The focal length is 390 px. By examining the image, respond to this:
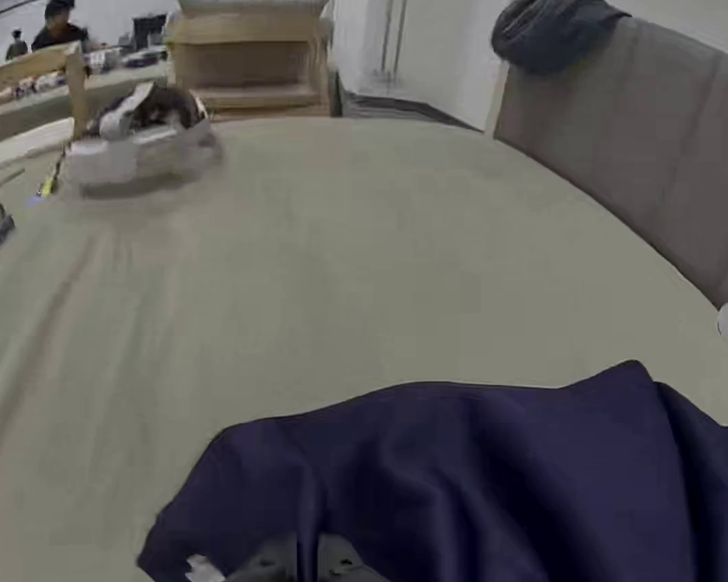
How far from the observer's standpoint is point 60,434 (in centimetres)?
15.3

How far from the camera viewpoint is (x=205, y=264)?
289 mm

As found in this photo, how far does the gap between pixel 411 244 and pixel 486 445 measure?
0.744 ft

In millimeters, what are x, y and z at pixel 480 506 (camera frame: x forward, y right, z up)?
(138, 51, -85)

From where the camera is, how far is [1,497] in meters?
0.115

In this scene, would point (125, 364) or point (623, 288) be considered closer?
point (125, 364)

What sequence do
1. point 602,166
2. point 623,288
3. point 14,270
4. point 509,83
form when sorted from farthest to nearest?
point 509,83 → point 602,166 → point 623,288 → point 14,270

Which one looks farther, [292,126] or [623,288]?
[292,126]

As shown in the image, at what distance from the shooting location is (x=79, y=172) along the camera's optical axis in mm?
371

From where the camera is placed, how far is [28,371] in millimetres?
179

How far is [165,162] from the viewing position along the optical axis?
1.350 feet

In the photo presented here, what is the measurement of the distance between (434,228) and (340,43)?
3909mm

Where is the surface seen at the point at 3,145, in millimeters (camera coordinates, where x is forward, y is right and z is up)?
(771, -1013, 520)

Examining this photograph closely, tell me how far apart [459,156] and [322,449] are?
0.618 meters

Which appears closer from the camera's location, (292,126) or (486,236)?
(486,236)

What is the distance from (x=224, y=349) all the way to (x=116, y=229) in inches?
8.25

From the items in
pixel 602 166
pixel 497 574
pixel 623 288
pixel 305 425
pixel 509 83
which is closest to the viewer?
pixel 497 574

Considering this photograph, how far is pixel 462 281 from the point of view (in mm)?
322

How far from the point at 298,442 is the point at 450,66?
361.1 cm

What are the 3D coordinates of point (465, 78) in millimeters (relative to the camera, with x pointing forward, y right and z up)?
(2925, 865, 1787)

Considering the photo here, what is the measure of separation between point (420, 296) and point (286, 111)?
1180mm

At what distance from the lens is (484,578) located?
11.5 cm

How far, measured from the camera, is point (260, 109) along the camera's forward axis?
47.47 inches
